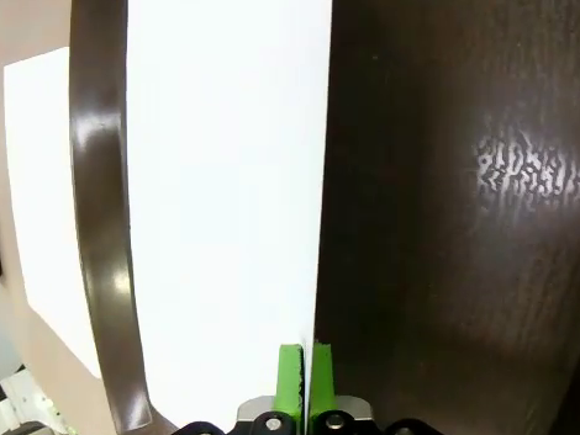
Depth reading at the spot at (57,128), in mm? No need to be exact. 325 millimeters
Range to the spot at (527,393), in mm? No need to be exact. 120 millimeters
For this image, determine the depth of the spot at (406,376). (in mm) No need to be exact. 150 millimeters
